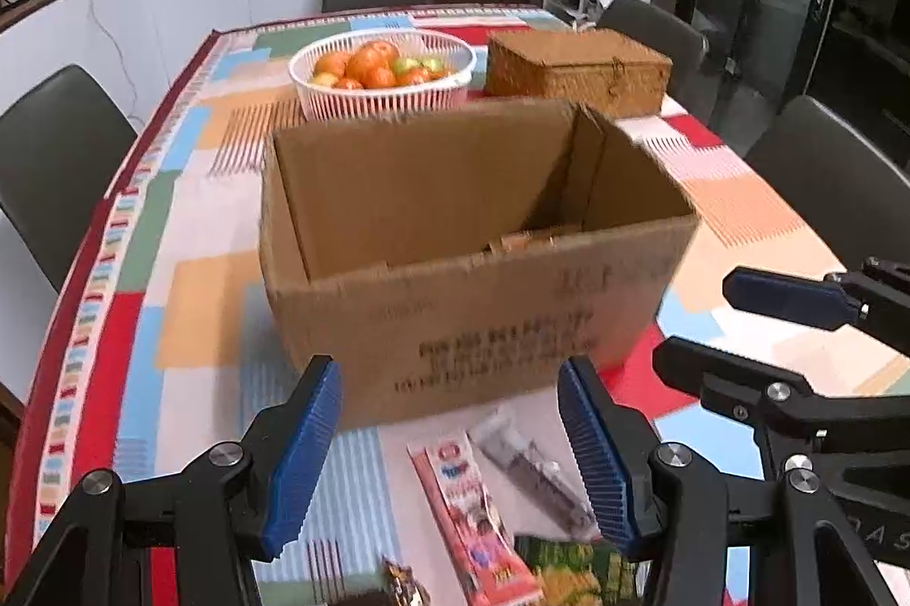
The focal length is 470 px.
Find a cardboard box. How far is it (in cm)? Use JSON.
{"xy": [410, 283], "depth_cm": 20.2}
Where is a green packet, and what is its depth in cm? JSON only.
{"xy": [583, 579], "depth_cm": 20.5}
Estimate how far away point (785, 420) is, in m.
0.09
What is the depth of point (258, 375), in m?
0.32
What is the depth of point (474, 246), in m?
0.41
